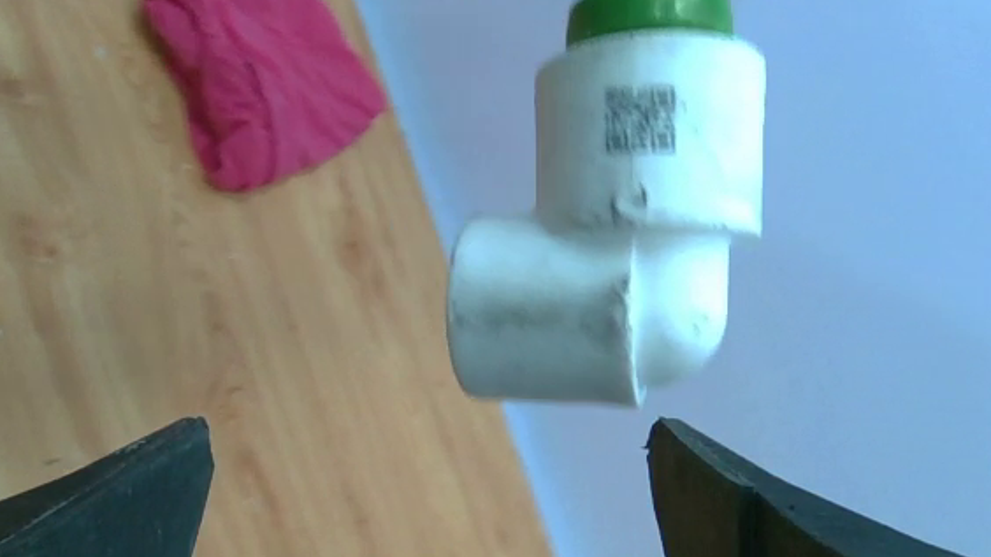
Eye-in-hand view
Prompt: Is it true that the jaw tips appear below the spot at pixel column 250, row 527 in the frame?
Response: No.

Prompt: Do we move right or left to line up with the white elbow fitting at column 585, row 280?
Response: Right.

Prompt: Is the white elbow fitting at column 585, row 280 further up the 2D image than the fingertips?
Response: Yes.

